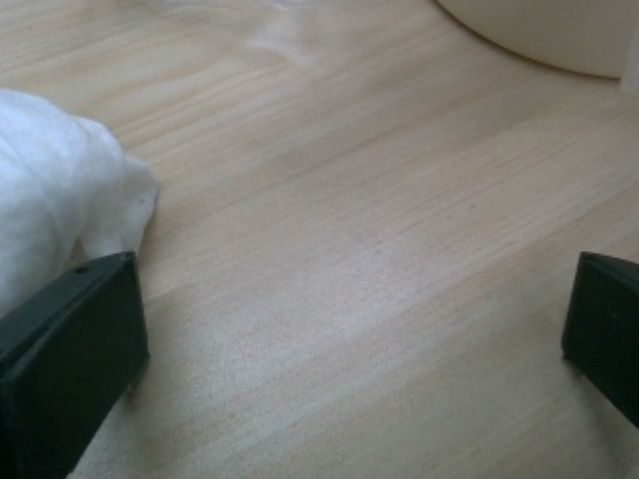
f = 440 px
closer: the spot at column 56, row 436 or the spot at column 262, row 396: The spot at column 56, row 436
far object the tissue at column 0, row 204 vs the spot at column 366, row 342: The spot at column 366, row 342
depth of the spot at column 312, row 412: 9.2 cm
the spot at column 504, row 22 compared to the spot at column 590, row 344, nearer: The spot at column 590, row 344
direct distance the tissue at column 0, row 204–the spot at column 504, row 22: 14.6 cm
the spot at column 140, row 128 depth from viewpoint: 12.5 cm
